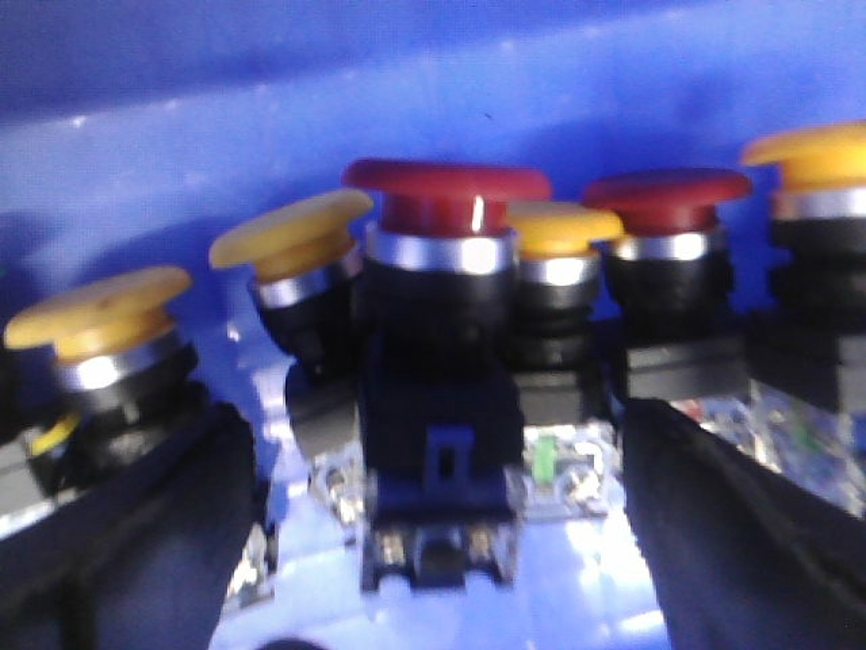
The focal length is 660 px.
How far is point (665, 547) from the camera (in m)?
0.098
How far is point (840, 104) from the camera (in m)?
0.185
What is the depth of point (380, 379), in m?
0.121
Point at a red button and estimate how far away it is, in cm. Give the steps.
Position in the image: (435, 199)
Edges: (444, 236), (448, 164)
Span in the image = √((448 − 444)² + (236 − 164)²) = 72 px
Physical span ≈ 1.3 cm
Depth = focal length × physical span / span in the image = 660 × 1.3 / 72 = 11.9 cm
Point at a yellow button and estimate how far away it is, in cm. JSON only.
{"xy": [106, 317], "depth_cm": 13.7}
